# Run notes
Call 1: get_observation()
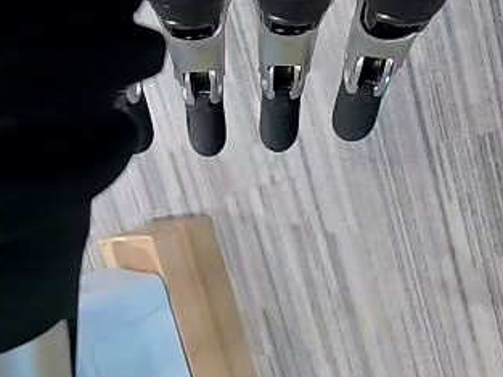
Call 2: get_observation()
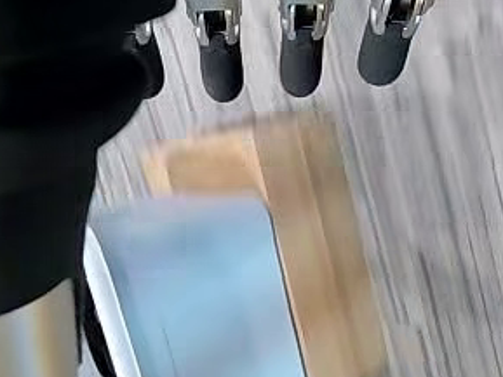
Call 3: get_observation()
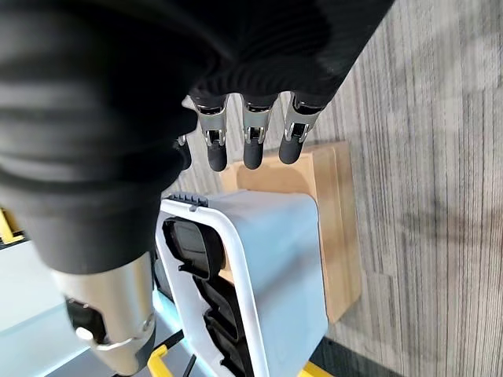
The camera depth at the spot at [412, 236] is 0.519 m.
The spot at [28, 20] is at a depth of 0.036 m.
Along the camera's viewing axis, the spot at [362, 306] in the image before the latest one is 0.788 m out.
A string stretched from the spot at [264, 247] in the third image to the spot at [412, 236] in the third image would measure 0.352 m.
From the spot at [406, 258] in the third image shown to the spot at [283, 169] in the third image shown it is 0.336 m.
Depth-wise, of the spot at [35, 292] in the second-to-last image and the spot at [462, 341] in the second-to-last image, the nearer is the spot at [35, 292] in the second-to-last image.
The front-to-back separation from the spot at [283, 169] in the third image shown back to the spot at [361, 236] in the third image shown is 0.091 m.
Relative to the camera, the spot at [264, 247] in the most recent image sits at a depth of 0.381 m.
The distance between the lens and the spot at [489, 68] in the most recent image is 0.345 m.
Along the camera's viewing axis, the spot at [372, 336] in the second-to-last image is 0.807 m out.
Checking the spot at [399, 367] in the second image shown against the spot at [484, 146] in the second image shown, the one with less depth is the spot at [484, 146] in the second image shown.
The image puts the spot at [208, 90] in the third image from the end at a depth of 0.171 m.
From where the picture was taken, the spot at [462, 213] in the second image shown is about 0.635 m away.
